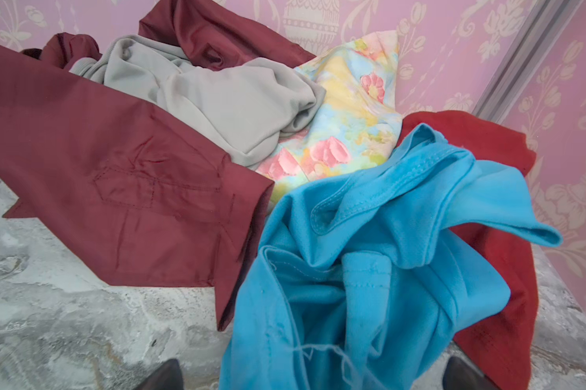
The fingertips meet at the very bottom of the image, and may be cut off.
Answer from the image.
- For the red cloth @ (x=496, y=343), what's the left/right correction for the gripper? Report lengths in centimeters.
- Right 14.9cm
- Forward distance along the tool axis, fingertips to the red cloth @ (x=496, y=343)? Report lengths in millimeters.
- About 83mm
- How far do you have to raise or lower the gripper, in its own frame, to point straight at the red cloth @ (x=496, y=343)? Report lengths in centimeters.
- Down 8.7cm
